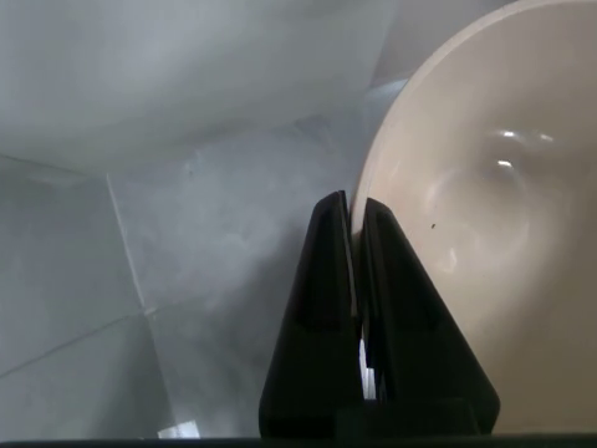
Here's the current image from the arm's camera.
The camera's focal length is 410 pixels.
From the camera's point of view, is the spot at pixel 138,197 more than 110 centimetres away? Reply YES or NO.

NO.

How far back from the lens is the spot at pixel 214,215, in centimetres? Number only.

69.2

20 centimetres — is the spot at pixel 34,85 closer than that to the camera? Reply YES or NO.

NO.

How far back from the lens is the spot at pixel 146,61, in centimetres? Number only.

31.5

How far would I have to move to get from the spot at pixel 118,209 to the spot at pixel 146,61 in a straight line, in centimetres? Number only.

42.9

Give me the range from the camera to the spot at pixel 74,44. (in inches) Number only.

10.5

